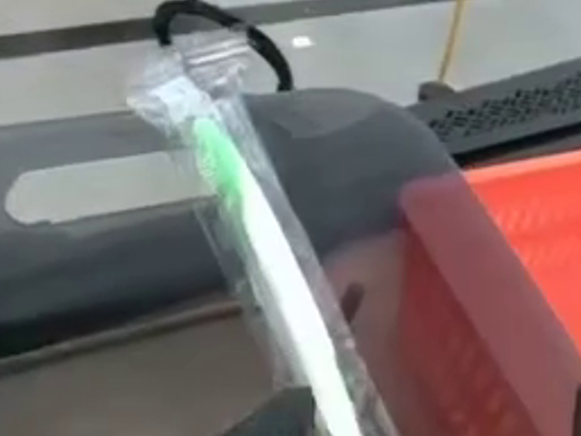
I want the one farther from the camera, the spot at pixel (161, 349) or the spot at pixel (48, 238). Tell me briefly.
The spot at pixel (161, 349) is further away.

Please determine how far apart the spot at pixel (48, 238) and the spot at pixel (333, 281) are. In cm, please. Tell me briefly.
About 8.8 centimeters.

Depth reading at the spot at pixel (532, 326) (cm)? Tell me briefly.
Roughly 15.7 centimeters from the viewpoint.

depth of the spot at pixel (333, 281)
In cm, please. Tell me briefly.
The depth is 23.2 centimeters.

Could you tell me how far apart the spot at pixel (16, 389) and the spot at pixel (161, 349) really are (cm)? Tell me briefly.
That's roughly 4.1 centimeters.

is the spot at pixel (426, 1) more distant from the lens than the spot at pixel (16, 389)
yes

